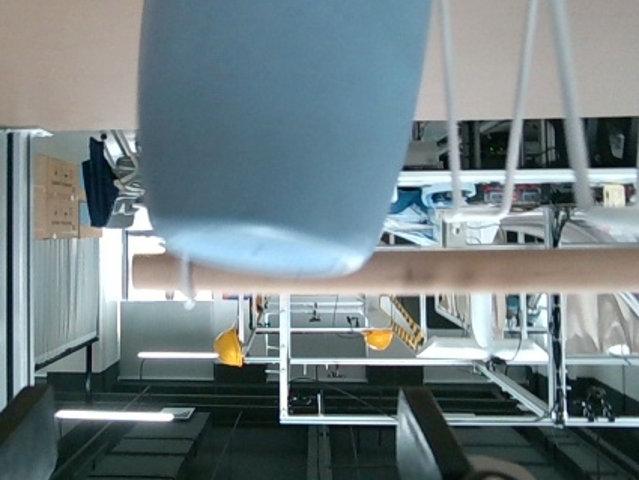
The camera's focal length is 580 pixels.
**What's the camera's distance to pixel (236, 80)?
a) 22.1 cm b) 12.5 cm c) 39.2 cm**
b

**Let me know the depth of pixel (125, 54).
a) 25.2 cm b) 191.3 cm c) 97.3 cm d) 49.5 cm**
d

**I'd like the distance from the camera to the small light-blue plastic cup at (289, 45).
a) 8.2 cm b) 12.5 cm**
b

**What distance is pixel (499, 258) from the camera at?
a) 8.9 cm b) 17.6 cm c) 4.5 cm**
b

